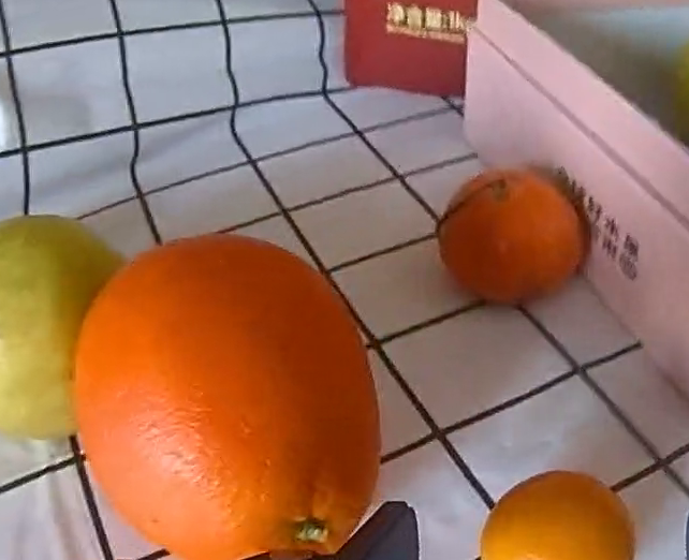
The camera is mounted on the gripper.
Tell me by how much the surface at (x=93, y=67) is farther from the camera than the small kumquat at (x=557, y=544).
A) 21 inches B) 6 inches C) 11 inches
B
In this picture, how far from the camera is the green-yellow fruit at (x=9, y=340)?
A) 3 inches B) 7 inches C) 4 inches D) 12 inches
B
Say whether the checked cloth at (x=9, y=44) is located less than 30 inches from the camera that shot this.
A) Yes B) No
A
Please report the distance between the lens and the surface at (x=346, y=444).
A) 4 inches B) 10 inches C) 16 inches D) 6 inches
D
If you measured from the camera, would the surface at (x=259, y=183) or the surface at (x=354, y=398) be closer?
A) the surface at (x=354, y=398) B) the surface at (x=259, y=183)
A
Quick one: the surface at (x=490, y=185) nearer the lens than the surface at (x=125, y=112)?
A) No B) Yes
B
